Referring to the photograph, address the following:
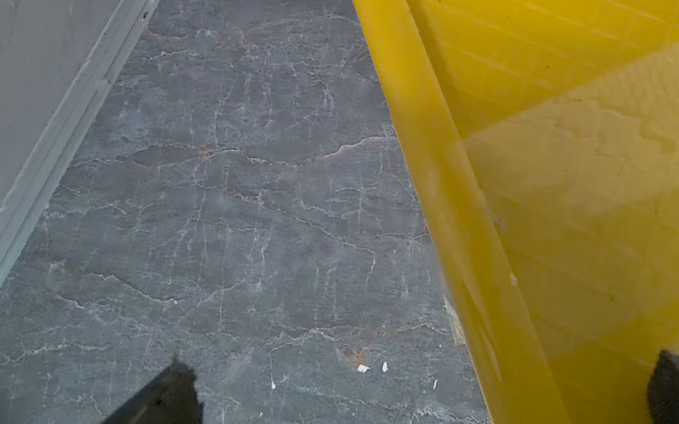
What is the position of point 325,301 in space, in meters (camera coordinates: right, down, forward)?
(-0.006, 0.054, 0.338)

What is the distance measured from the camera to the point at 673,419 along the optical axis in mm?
87

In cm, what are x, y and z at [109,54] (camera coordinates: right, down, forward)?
(-19.2, -12.9, 43.1)

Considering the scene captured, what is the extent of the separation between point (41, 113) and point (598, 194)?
487mm

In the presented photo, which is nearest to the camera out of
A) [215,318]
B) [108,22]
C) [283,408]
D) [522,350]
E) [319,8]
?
[522,350]

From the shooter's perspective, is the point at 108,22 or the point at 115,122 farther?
the point at 108,22

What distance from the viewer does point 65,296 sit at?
38.6 centimetres

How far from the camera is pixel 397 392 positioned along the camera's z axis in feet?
1.037

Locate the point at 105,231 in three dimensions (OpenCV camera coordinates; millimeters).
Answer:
(-165, 9, 389)

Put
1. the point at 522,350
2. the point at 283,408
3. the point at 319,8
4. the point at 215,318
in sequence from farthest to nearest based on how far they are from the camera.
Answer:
the point at 319,8, the point at 215,318, the point at 283,408, the point at 522,350

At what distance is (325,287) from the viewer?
0.340 metres

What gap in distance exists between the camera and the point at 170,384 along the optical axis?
0.329 feet

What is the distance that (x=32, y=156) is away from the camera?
44.8 centimetres

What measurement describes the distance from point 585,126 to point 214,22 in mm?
369

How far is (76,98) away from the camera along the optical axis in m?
0.426

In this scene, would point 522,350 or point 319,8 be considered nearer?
point 522,350

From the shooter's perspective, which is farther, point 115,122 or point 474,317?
point 115,122

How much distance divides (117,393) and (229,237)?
0.112 m

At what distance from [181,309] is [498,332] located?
11.74 inches

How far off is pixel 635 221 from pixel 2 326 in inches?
16.61

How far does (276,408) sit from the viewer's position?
334 mm

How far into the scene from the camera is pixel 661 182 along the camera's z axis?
0.316 ft

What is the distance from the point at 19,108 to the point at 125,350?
0.225 metres
